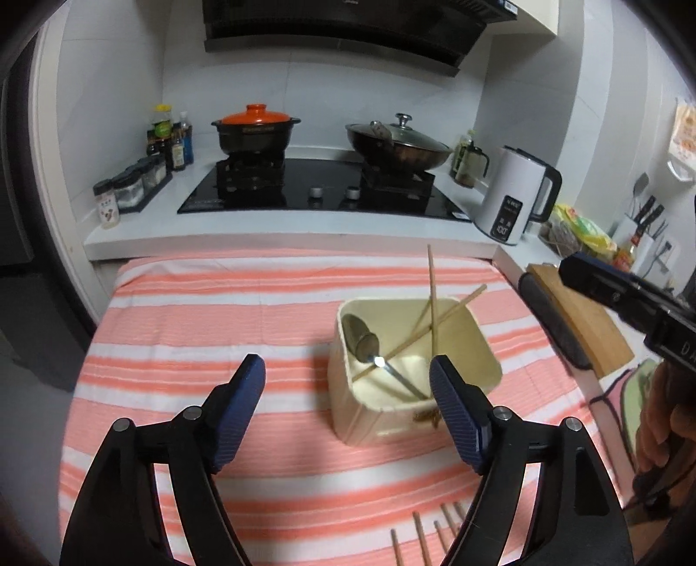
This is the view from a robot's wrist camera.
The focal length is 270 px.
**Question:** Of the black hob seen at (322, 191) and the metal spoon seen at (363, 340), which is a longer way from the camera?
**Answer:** black hob

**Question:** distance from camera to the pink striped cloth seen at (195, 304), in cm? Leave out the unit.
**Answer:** 39.7

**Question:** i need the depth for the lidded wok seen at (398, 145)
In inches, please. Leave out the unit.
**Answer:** 22.8

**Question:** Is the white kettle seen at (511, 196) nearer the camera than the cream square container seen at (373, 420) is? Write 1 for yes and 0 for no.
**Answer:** 0

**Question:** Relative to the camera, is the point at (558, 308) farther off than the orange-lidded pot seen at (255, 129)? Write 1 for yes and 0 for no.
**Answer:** 0

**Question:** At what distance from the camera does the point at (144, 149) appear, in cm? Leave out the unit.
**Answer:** 60.3

